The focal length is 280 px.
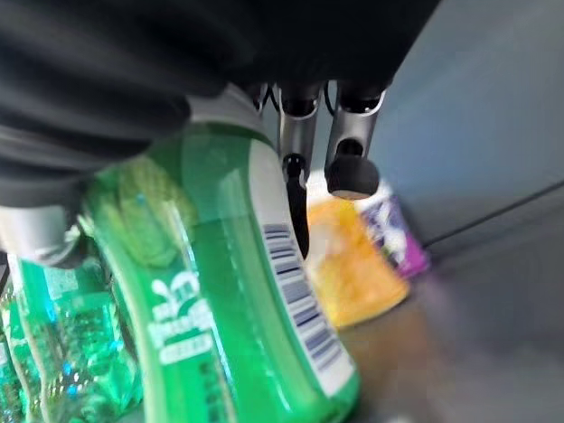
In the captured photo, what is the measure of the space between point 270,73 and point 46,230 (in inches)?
2.58

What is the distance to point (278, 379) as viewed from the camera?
2.36 inches

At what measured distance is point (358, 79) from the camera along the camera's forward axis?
75 millimetres

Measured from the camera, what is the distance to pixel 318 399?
6.1 cm

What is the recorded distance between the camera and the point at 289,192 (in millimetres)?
134

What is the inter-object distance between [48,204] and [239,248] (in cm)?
4.6

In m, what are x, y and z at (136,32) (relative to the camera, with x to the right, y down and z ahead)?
(-0.023, -0.028, 0.045)

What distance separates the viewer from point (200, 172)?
6.3 cm

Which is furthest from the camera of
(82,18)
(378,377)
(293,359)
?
(378,377)

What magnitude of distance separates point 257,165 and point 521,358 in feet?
0.261

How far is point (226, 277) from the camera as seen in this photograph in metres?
0.062

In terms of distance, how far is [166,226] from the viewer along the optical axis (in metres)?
0.062

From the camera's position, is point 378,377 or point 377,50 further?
point 378,377

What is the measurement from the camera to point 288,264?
0.069 meters

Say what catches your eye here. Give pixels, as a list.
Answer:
- orange-and-purple pack (354, 265)
- green bottle (219, 293)

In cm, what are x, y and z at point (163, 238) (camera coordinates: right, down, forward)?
(-2.6, 0.6, 6.1)

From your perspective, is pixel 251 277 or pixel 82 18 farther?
pixel 251 277

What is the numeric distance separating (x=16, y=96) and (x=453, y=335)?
0.131 meters
